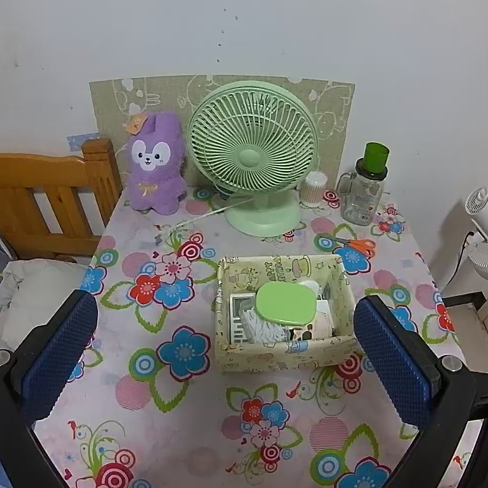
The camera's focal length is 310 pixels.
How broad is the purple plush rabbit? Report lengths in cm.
11.5
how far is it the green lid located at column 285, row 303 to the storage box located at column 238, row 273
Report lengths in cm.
9.1
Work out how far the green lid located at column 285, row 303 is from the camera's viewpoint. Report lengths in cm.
43.8
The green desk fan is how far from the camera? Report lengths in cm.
45.9
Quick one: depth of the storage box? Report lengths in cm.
48.6
